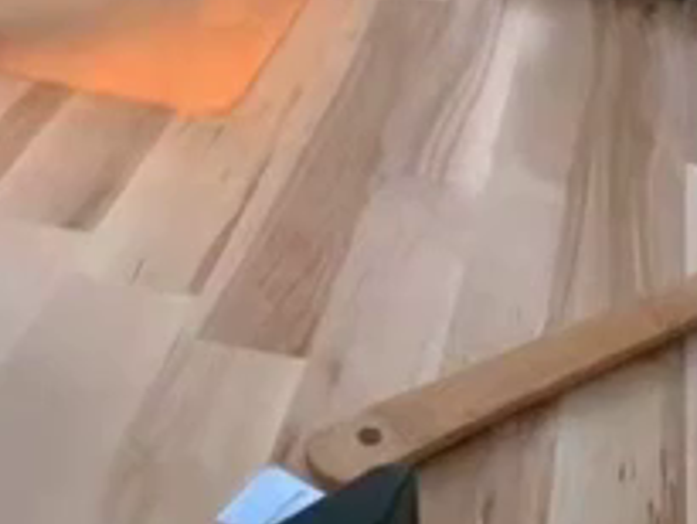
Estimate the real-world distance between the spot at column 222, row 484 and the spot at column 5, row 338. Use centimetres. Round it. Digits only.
10

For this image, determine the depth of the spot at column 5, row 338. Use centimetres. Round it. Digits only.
39

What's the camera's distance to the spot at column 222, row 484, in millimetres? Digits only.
343

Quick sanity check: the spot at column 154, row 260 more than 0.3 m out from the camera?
yes

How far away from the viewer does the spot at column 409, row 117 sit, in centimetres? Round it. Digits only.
52

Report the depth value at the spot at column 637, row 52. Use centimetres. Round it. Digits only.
59

